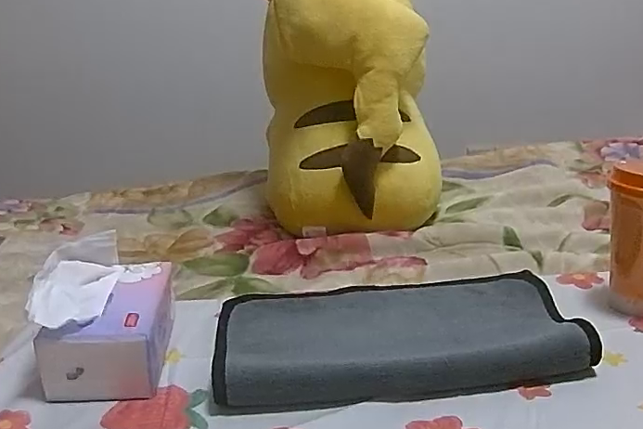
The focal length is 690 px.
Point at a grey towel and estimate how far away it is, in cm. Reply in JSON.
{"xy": [399, 341], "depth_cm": 54.8}
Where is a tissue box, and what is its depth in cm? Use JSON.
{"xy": [104, 331], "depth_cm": 50.3}
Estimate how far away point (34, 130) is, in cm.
181.2
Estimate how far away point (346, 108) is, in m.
0.853
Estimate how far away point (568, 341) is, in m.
0.498
